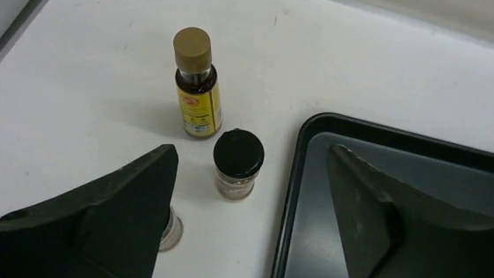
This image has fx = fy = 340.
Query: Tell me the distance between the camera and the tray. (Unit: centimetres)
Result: 40.0 centimeters
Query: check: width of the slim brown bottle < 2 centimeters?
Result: no
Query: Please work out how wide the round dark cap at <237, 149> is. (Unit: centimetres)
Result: 4.0 centimeters
